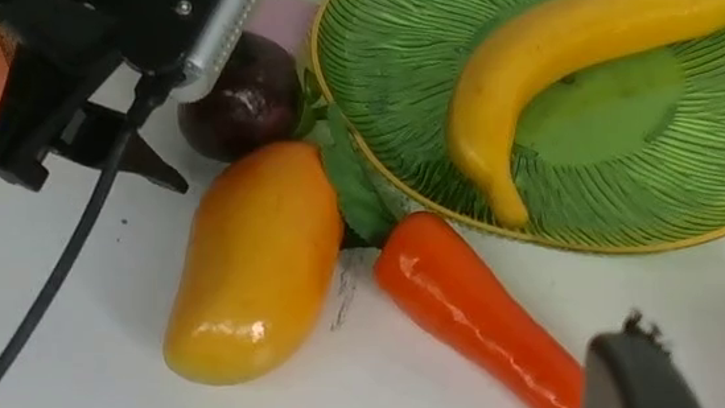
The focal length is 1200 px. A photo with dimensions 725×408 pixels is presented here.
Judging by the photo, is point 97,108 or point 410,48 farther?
point 410,48

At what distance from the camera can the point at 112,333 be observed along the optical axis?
0.537 metres

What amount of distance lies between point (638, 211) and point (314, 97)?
0.507 feet

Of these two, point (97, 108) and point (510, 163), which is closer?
point (97, 108)

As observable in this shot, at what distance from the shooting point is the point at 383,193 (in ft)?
1.802

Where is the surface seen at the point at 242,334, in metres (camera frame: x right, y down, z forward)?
(-0.049, 0.053, 0.486)

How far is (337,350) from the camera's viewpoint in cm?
53.2

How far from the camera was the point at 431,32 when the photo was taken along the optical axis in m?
0.619

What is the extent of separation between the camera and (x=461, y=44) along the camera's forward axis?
619 millimetres

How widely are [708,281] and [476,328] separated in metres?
0.115

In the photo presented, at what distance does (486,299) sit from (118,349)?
164mm

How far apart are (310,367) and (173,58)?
190 millimetres

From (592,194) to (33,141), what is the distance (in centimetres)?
26.7

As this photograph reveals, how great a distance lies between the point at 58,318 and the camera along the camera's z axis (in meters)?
0.541

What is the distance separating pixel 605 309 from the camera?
1.779 feet

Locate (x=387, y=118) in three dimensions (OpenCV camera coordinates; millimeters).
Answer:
(12, -42, 586)

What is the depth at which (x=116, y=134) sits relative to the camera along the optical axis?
1.462 ft

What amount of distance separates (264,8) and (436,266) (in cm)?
18.0

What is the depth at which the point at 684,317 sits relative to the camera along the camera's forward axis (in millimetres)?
540

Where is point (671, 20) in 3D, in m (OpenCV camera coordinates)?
(0.142, -0.085, 0.572)
